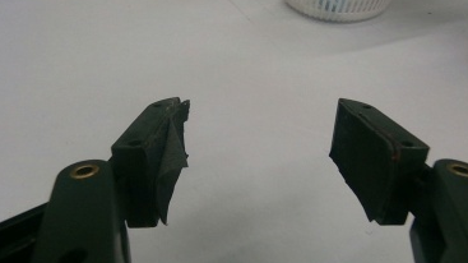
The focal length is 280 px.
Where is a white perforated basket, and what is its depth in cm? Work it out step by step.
Position in the image: (332, 1)
Edge pixels: (287, 2), (389, 2)
Size in pixels = 389 − 287 = 102 px
True size ≈ 11.1 cm
Depth = focal length × true size ÷ size in pixels = 280 × 11.1 ÷ 102 = 30.5 cm
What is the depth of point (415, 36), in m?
0.289
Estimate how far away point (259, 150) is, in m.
0.174
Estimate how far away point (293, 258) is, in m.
0.131
